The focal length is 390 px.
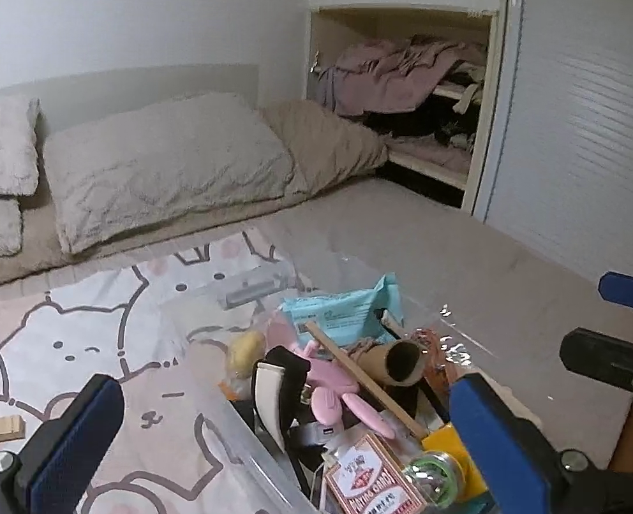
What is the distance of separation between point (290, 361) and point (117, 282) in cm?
54.9

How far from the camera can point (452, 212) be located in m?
1.122

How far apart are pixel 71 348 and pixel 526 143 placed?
1.133m

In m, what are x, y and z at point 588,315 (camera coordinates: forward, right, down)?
(0.722, 0.613, 0.125)

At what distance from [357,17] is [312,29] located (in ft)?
0.735

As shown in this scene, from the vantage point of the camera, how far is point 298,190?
1.113 metres

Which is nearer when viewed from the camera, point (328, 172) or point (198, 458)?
point (198, 458)

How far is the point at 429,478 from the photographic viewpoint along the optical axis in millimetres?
252

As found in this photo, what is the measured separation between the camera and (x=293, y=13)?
1328 millimetres

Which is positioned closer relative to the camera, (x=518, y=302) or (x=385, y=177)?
(x=518, y=302)

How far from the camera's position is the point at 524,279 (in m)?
0.839

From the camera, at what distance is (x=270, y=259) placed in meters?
0.846

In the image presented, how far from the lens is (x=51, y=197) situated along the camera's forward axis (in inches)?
34.61

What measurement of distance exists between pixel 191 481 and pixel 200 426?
0.295 ft

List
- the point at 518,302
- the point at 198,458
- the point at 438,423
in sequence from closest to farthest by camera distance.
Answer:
the point at 438,423, the point at 198,458, the point at 518,302

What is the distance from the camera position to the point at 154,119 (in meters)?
1.015

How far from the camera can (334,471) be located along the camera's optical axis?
29.5 centimetres

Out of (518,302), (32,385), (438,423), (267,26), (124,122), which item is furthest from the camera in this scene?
(267,26)

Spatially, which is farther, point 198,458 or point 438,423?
point 198,458

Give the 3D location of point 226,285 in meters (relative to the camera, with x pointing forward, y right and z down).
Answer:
(0.452, -0.106, 0.033)

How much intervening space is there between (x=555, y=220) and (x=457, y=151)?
42.9 centimetres

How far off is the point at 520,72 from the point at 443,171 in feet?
1.368

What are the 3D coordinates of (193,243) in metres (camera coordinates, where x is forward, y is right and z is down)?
(0.897, -0.290, -0.033)
